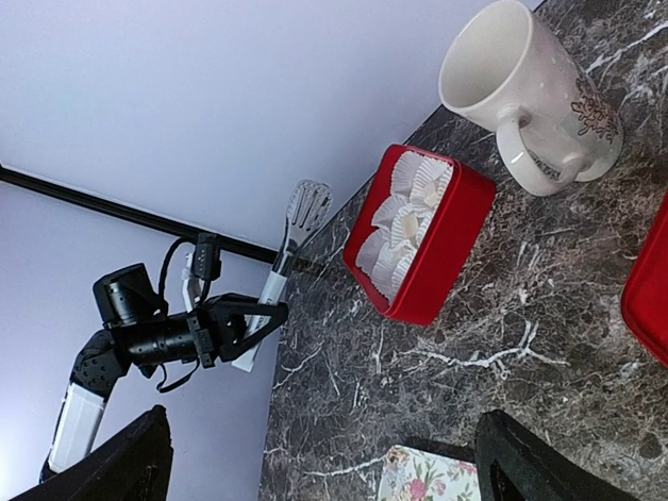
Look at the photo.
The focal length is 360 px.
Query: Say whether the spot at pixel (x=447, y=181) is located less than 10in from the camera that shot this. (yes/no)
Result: no
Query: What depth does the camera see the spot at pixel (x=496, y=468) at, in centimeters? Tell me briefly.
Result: The distance from the camera to the spot at pixel (x=496, y=468) is 8.1cm.
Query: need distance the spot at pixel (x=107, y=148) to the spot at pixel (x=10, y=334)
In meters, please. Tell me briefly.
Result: distance from the spot at pixel (x=107, y=148) to the spot at pixel (x=10, y=334) is roughly 0.532m
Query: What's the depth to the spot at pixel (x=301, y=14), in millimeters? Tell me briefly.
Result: The estimated depth of the spot at pixel (x=301, y=14) from the camera is 430mm.
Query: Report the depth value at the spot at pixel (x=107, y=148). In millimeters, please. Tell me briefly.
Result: Relative to the camera, the spot at pixel (x=107, y=148) sits at a depth of 695mm.
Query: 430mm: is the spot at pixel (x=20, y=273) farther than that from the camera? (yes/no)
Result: yes
